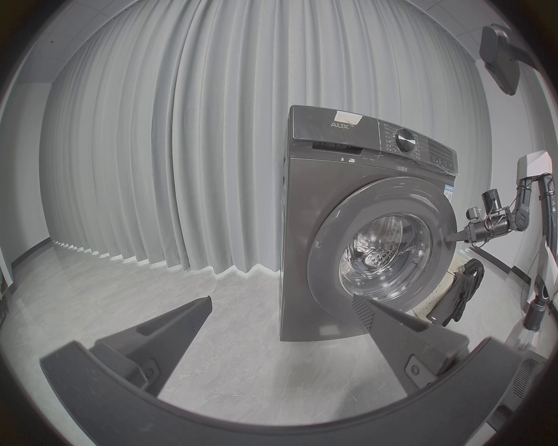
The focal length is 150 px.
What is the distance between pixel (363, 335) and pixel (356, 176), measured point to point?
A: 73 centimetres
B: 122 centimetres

A: 73 centimetres

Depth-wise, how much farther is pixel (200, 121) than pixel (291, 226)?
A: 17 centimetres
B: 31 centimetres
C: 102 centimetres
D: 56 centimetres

B: 31 centimetres

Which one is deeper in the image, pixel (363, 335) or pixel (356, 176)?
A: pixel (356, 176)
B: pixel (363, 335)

B: pixel (363, 335)

